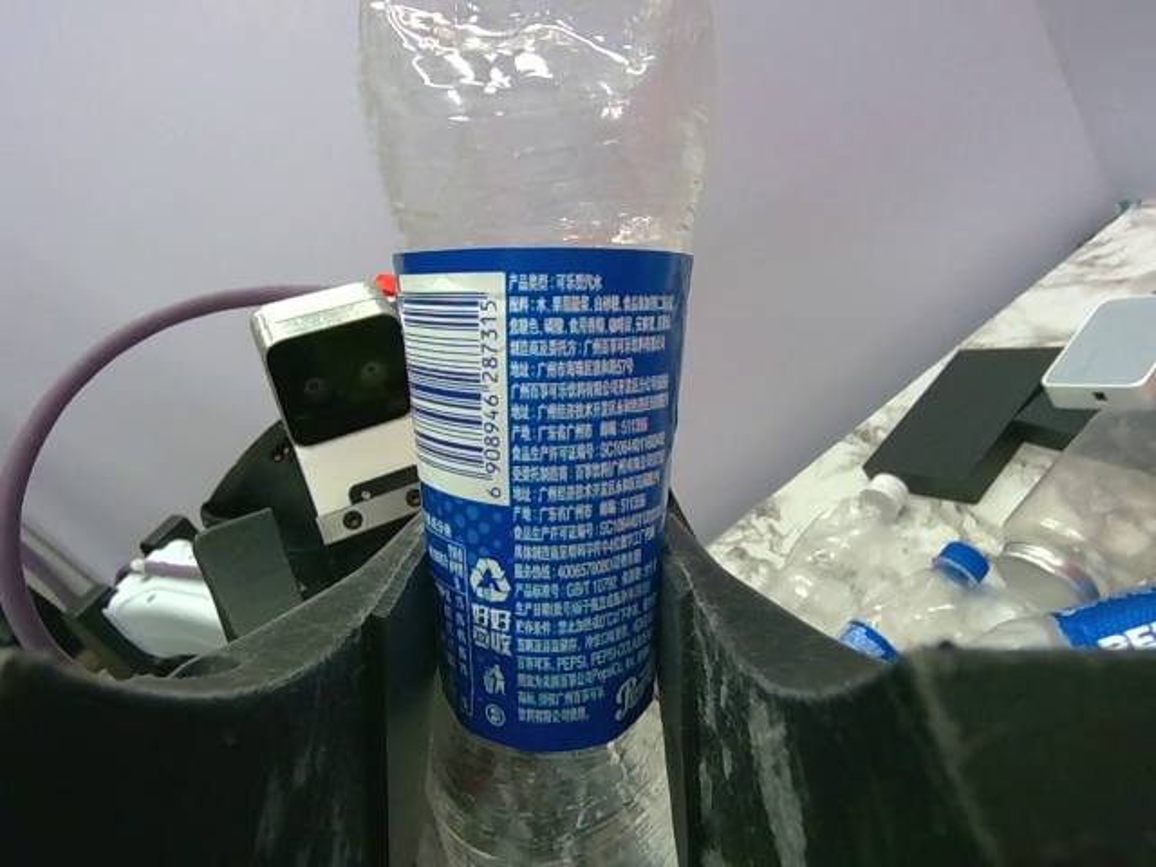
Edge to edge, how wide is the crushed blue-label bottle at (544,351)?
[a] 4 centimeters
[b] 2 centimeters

a

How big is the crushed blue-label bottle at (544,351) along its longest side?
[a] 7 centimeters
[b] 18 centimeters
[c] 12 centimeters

a

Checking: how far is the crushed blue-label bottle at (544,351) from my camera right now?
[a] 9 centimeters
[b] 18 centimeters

a

